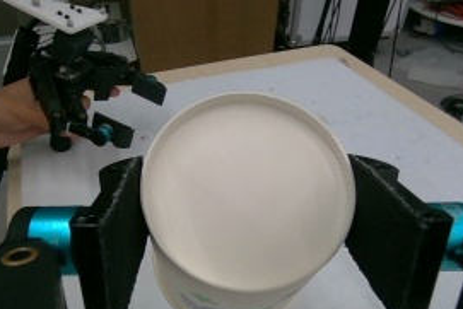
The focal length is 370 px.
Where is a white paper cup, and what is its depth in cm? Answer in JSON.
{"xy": [248, 195], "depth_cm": 9.7}
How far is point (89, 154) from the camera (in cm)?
44.0
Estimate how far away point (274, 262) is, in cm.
9.1
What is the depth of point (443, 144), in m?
0.451
